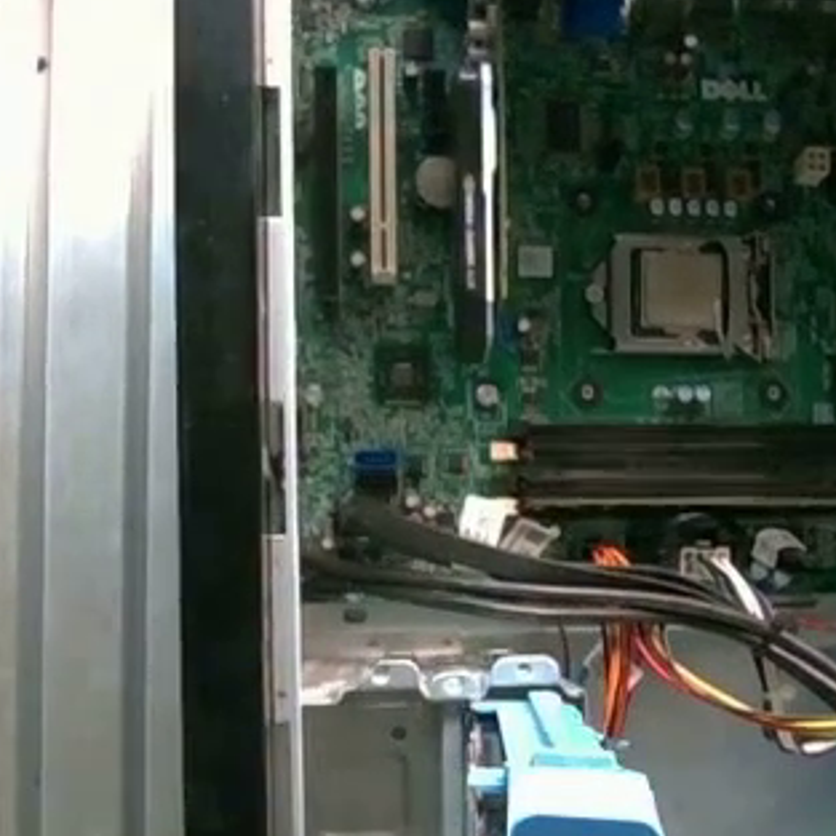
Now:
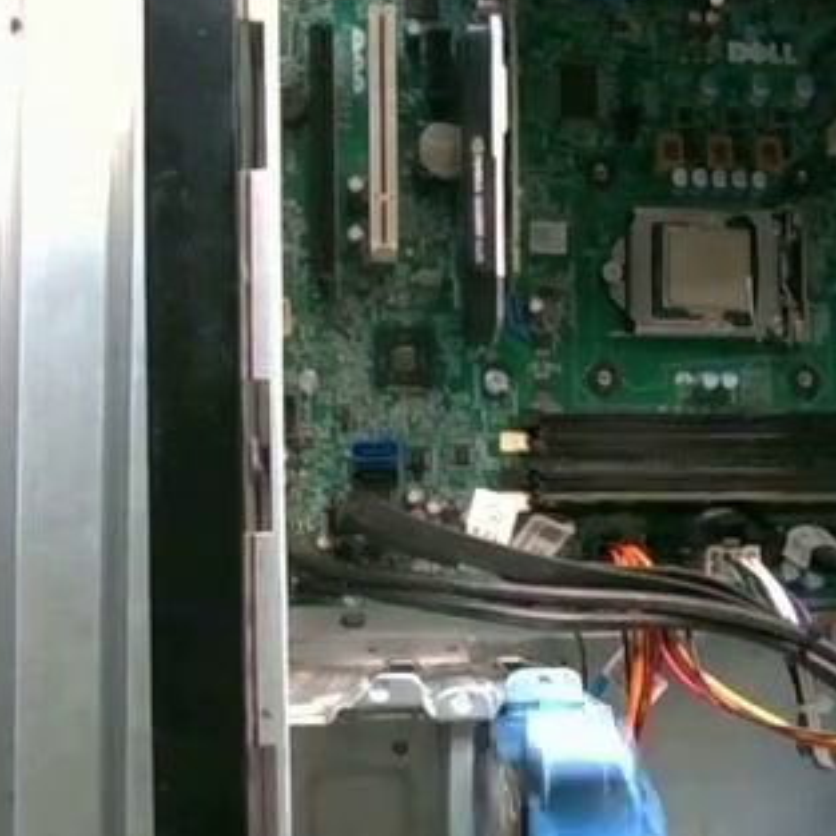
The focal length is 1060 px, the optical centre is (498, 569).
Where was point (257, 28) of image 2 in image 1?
[274, 92]
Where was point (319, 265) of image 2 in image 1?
[323, 288]
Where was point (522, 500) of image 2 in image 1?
[510, 505]
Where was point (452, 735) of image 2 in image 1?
[444, 715]
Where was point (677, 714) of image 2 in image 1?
[652, 700]
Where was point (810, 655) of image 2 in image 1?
[772, 647]
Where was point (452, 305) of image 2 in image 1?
[447, 325]
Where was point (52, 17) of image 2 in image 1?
[79, 61]
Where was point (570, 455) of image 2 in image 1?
[555, 463]
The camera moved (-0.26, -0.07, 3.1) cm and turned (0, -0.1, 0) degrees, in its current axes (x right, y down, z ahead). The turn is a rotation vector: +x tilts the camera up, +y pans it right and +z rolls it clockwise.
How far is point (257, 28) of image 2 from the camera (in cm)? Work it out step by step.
Match in image 1: (274, 92)
Lens distortion: small
With the camera's turn undone = (274, 92) rotated by (0, 0.1, 0) degrees = (276, 92)
Shift in y = 92 - 28 = 64 px
Pixels from centre = 92 - 569 = -477 px
Depth = (focal length * move down - pixels from centre * move ahead) / shift = (1060 * (-0.07) - (-477) * 3.1) / 64 = (-74.2 - (-1478.7)) / 64 = 1404.5 / 64 = 21.9 cm
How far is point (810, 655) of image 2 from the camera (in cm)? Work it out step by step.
Match in image 1: (772, 647)
Lens distortion: small
With the camera's turn undone = (772, 647) rotated by (0, 0.1, 0) degrees = (774, 647)
Shift in x = 774 - 810 = -36 px
Pixels from centre = 774 - 498 = 276 px
Depth = (focal length * move right - pixels from centre * move ahead) / shift = (1060 * (-0.26) - 276 * 3.1) / (-36) = (-275.6 - 855.6) / (-36) = -1131.2 / (-36) = 31.4 cm
